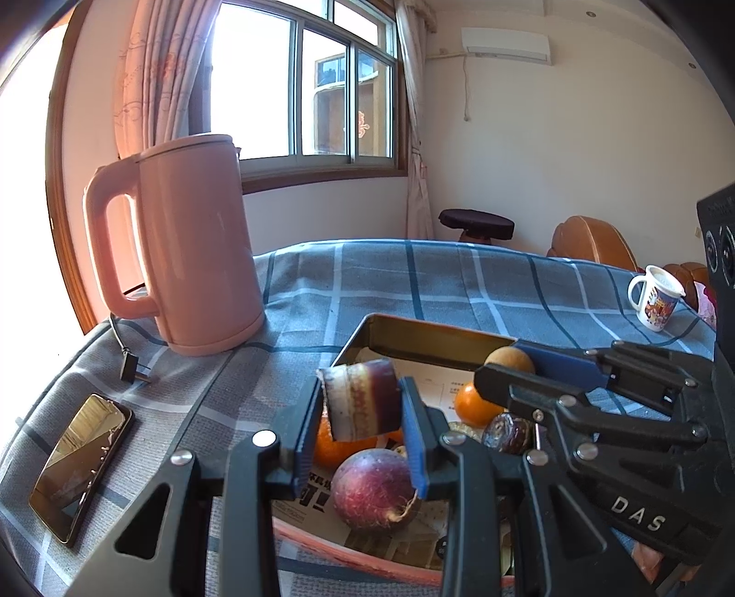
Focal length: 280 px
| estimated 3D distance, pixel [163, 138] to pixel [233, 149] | 0.654m |
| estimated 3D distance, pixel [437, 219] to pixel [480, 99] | 1.258m |
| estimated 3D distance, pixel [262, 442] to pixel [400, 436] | 0.126m |
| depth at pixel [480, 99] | 1.751m |
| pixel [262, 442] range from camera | 0.075m |
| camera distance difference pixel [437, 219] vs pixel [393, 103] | 0.666m |
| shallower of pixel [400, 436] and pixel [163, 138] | Pixel [400, 436] |
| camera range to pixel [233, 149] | 0.240m |
